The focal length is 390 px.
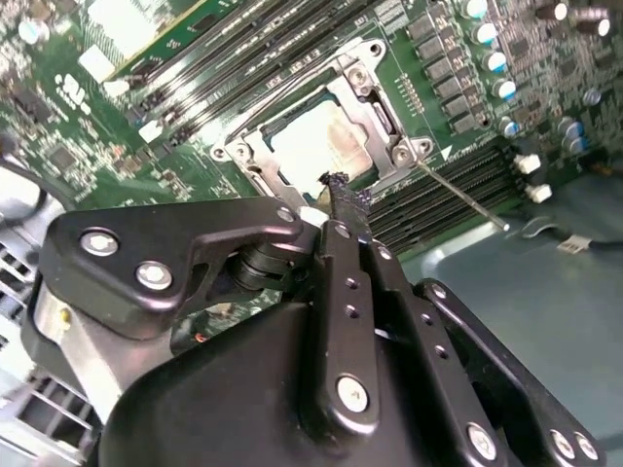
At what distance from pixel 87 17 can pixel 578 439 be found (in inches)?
9.11

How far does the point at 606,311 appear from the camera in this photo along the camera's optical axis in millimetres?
157

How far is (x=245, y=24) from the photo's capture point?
0.171 meters

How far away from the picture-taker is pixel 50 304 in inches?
2.84

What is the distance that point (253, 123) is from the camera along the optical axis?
0.195m

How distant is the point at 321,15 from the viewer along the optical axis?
0.171 meters

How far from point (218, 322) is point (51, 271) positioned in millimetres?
213

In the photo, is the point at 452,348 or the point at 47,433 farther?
the point at 47,433

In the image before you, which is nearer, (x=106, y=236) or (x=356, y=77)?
(x=106, y=236)

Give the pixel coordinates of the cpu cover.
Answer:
(378,98)

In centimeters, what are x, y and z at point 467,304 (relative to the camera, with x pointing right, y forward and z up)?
(8.1, 19.8, -3.7)

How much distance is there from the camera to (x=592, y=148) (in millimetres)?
205

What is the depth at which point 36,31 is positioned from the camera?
0.173 metres

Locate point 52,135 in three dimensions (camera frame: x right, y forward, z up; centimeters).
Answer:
(-13.6, 20.2, 5.1)

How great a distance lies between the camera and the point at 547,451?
0.074m

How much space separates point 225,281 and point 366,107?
4.75 inches

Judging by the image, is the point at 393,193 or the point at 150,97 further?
the point at 393,193

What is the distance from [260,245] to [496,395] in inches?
2.80
